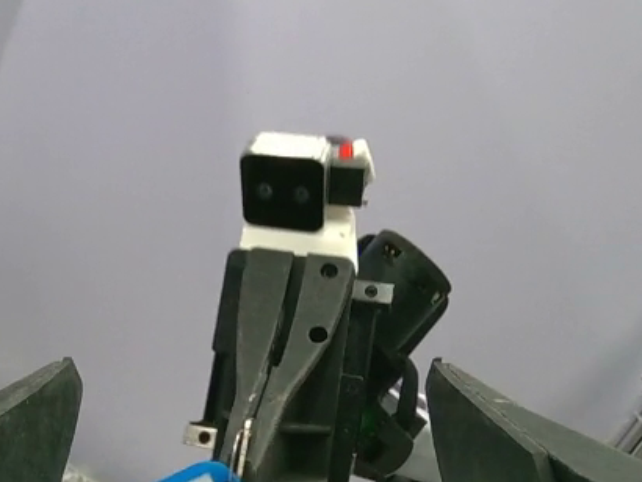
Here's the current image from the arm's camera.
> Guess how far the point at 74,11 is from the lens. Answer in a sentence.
The point at 74,11 has a depth from the camera of 908mm.
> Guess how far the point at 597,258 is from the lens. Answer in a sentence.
The point at 597,258 has a depth from the camera of 777mm.
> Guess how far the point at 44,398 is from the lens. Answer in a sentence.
The point at 44,398 has a depth from the camera of 122mm.
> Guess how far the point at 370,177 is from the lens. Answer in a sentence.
The point at 370,177 has a depth from the camera of 316mm.
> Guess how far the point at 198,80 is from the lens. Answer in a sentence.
The point at 198,80 has a depth from the camera of 875mm.
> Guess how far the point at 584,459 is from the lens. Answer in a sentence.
The point at 584,459 has a depth from the camera of 89mm.
